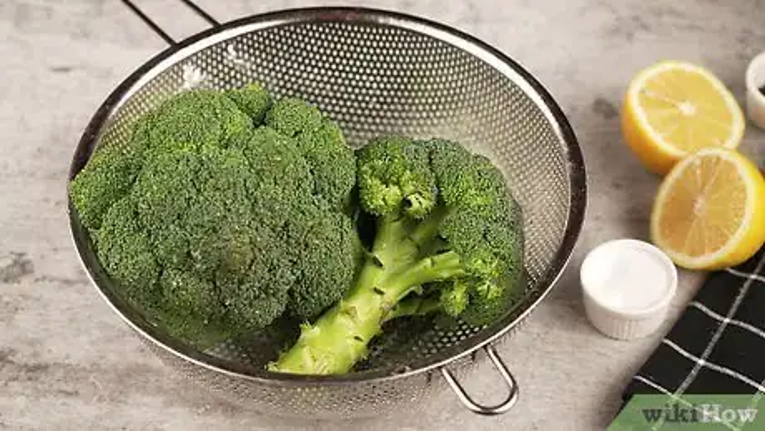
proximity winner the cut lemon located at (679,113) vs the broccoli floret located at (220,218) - The broccoli floret.
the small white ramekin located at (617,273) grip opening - 0.050m.
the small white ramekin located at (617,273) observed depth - 0.933m.
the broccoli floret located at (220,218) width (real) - 0.136m.
